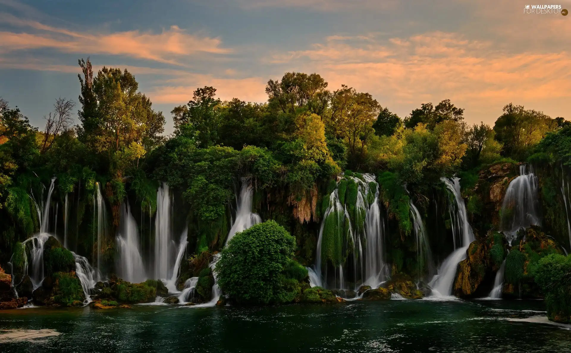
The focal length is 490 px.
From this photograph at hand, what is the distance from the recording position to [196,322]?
26.0m

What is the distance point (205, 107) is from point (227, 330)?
32.8m

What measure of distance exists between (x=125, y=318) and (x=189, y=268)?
35.8 ft

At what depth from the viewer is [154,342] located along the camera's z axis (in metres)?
21.3

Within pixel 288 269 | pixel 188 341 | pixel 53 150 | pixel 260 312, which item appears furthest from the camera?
pixel 53 150

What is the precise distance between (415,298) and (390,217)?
757 centimetres

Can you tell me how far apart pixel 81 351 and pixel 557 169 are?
36572mm

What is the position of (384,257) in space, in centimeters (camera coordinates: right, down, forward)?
(807, 659, 3991)

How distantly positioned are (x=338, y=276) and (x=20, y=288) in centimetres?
2263

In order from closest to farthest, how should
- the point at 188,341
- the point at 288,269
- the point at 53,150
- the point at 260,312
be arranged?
the point at 188,341
the point at 260,312
the point at 288,269
the point at 53,150

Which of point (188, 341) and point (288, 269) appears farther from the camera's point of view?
point (288, 269)

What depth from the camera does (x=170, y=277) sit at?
4012cm

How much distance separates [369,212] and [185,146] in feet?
58.8

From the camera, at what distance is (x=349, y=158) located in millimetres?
51719

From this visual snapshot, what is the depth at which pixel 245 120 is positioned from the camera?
168 ft

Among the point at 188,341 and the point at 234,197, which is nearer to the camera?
the point at 188,341

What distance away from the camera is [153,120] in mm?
48438

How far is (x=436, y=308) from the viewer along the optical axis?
1189 inches

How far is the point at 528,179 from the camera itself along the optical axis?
131ft

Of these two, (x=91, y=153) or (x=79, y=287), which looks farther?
(x=91, y=153)

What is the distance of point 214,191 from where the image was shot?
4147cm

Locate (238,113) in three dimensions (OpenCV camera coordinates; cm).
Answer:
(-519, -689, 5400)

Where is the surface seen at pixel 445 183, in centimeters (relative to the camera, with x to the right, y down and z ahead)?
(1383, 60, 4238)
